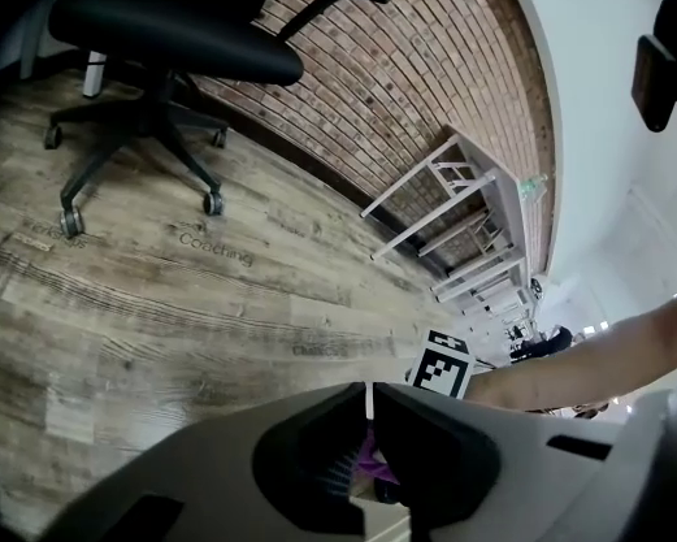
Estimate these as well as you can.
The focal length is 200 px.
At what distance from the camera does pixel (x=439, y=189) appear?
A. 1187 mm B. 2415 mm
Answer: A
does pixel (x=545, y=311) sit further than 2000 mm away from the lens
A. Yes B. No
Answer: A
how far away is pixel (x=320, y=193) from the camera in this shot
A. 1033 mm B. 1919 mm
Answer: A
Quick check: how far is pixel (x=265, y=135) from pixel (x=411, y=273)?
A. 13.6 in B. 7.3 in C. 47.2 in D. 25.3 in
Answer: C
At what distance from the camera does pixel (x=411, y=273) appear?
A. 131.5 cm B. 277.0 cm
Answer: A
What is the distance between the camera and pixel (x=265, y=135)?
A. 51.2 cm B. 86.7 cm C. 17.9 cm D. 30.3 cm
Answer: B
